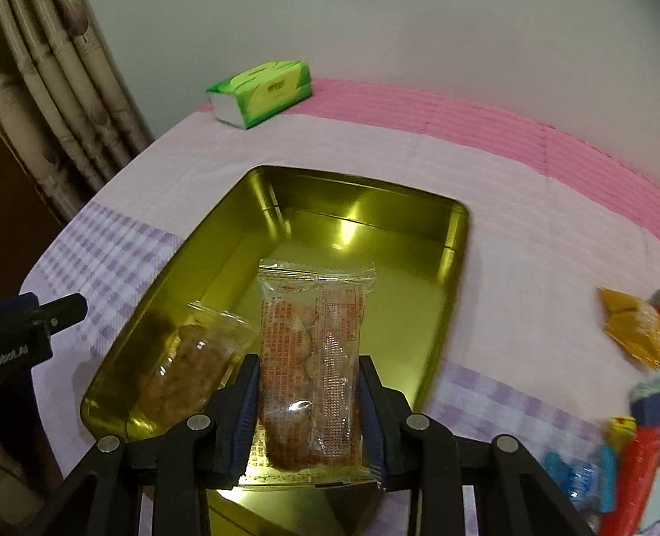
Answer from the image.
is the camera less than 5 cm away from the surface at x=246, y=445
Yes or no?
no
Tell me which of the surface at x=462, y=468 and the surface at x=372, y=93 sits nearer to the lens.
surface at x=462, y=468
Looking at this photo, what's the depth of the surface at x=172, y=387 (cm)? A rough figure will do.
16
